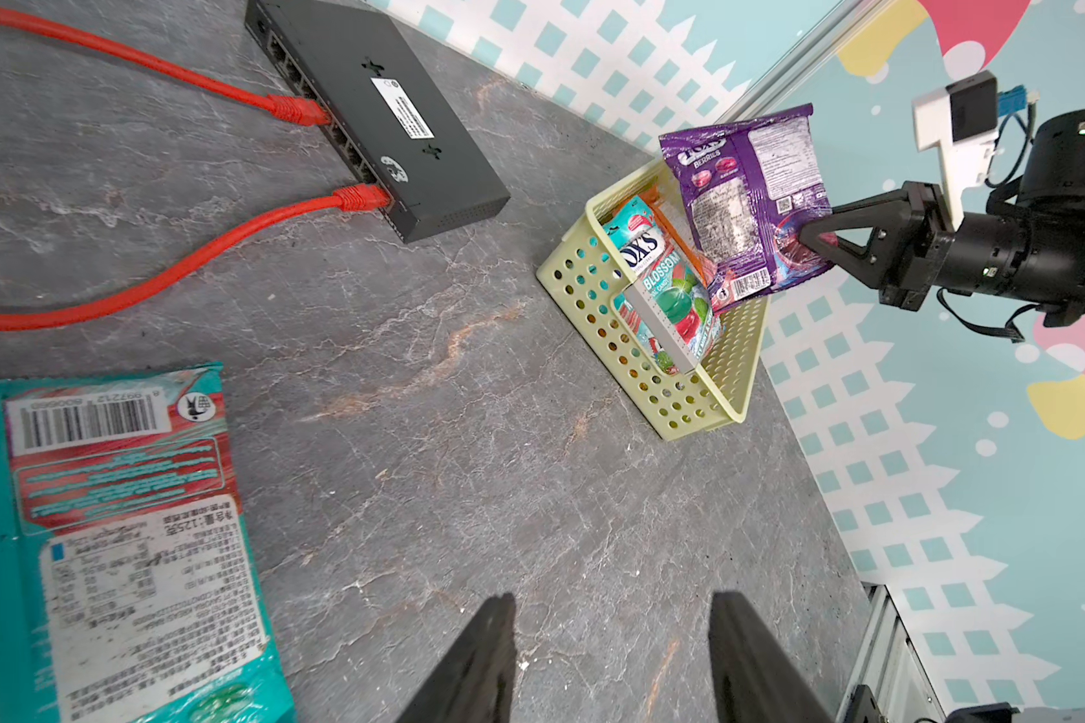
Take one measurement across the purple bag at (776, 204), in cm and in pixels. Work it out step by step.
Real size ≈ 11.9 cm
Opposite edges: (690, 222), (826, 195)
Size in pixels = √((826 - 690)² + (222 - 195)²) = 139 px
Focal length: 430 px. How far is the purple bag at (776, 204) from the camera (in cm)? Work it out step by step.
Distance = focal length · real size / size in pixels = 430 · 11.9 / 139 = 36.8 cm
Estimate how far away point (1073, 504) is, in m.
0.518
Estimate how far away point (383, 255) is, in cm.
28.4
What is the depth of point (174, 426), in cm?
16.9
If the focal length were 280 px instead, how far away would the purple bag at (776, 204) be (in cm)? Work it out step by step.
Distance = focal length · real size / size in pixels = 280 · 11.9 / 139 = 24.0 cm
